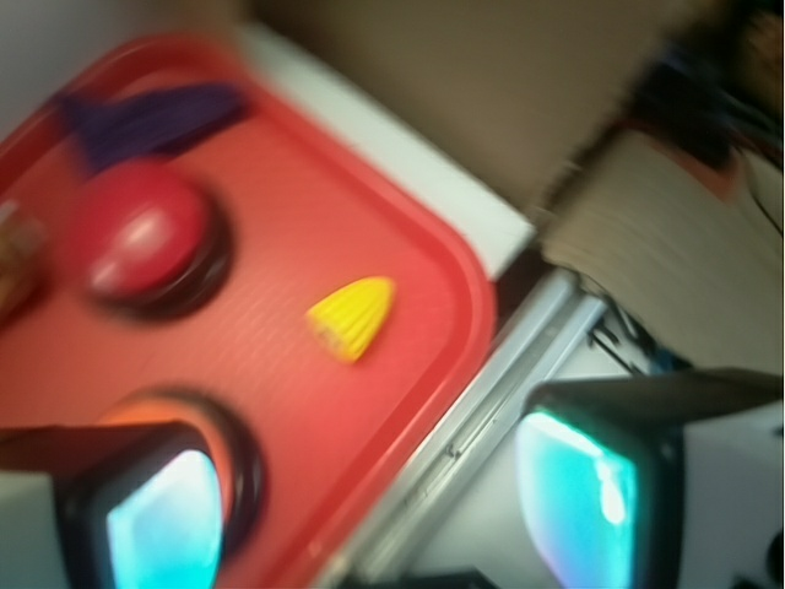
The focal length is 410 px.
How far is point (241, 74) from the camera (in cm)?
24.1
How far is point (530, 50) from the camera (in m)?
0.176
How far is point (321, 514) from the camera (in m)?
0.182
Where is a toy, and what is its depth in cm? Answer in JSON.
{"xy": [353, 317], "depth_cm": 18.9}
